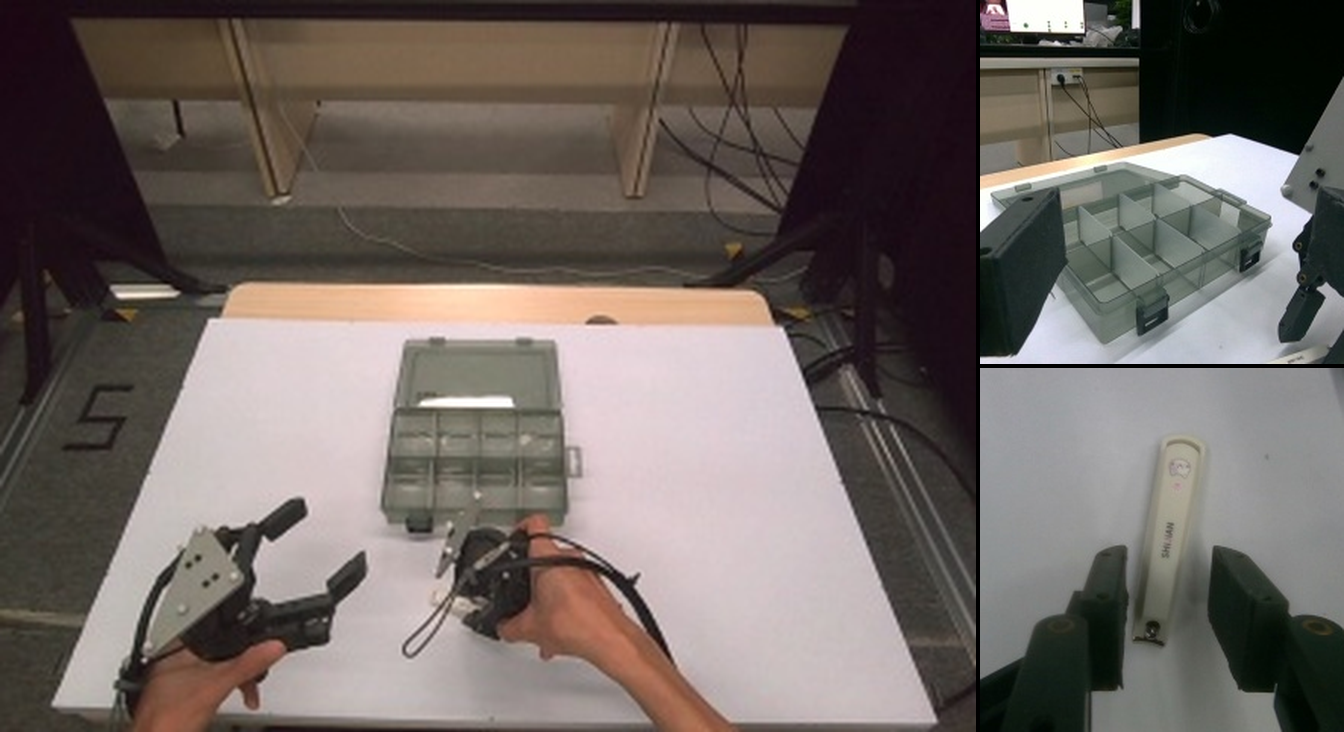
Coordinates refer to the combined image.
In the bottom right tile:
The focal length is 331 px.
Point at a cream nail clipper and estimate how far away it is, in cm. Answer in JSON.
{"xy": [1167, 538], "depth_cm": 10.9}
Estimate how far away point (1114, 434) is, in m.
0.12
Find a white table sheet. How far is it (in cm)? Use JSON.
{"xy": [985, 482], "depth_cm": 11.8}
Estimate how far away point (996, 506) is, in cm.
11.8
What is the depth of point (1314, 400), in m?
0.12
